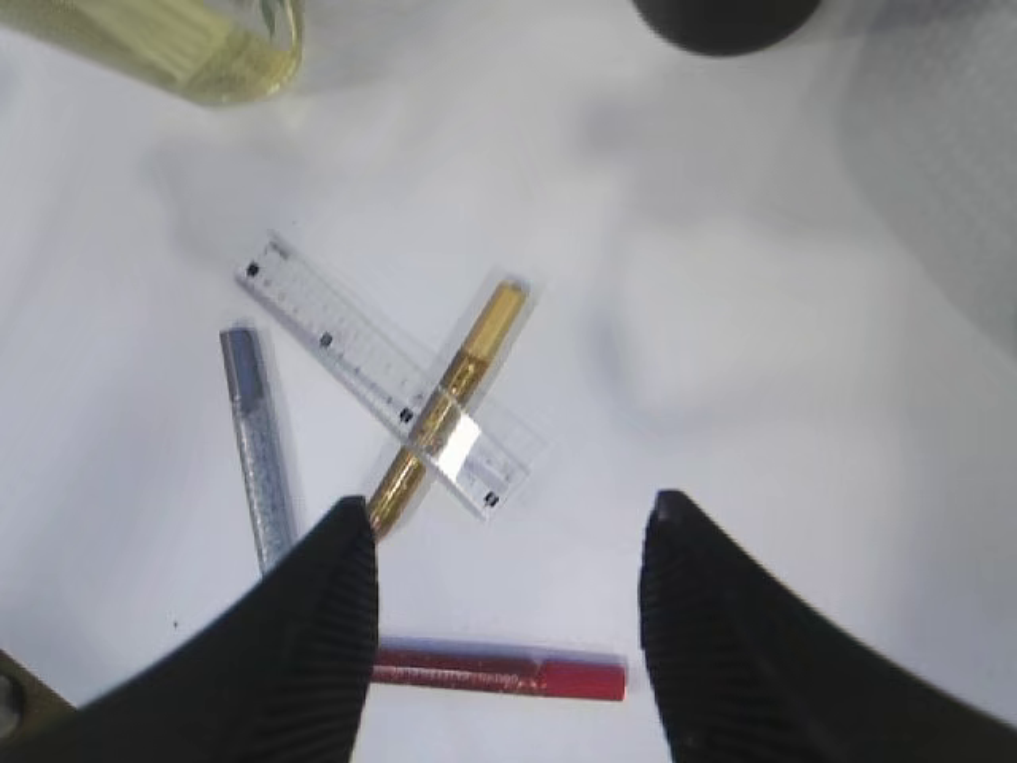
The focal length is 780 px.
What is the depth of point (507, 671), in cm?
31.7
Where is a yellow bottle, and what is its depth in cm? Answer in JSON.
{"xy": [213, 51], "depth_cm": 30.2}
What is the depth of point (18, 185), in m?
0.383
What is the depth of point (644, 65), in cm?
30.9
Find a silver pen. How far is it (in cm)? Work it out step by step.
Position in the image: (256, 428)
Opposite edges: (238, 452), (280, 445)
Size in pixels = sqrt((280 - 238)^2 + (452 - 445)^2) = 43 px
Actual size: about 1.8 cm
Distance = focal length * actual size / size in pixels = 780 * 1.8 / 43 = 32.7 cm
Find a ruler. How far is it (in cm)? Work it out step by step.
Position in the image: (471, 460)
Opposite edges: (251, 259), (509, 493)
Size in pixels = sqrt((509 - 251)^2 + (493 - 259)^2) = 348 px
Actual size: about 15.5 cm
Distance = focal length * actual size / size in pixels = 780 * 15.5 / 348 = 34.7 cm
